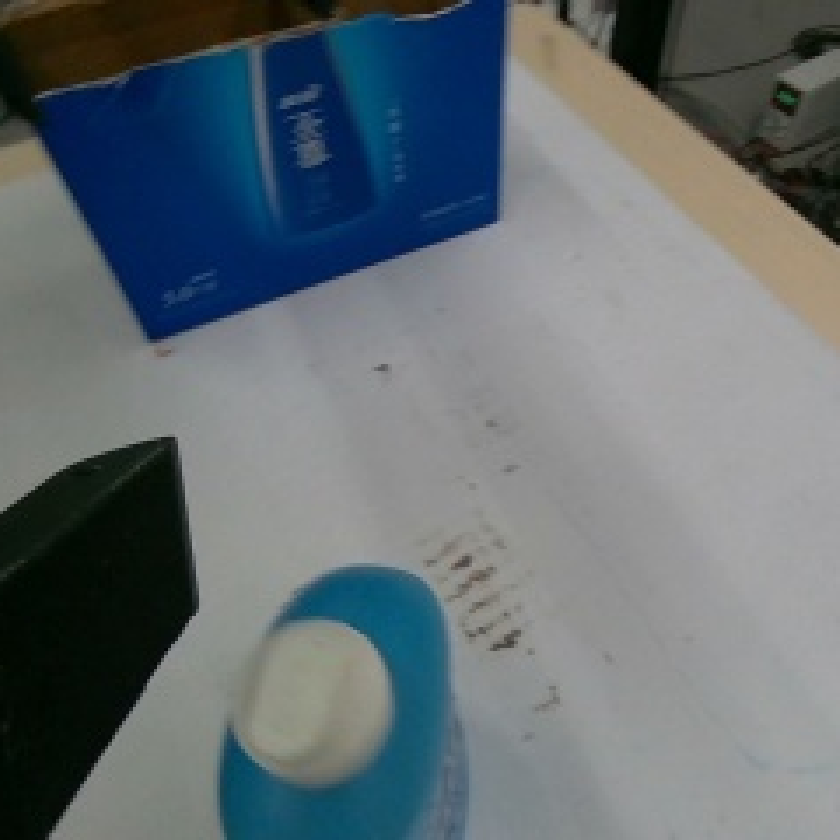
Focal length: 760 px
Comparing the white cap and the box, the more distant object is the box.
The white cap has a width of 3 cm.
The blue bottle seen at (x=348, y=754) is at a depth of 15 cm.
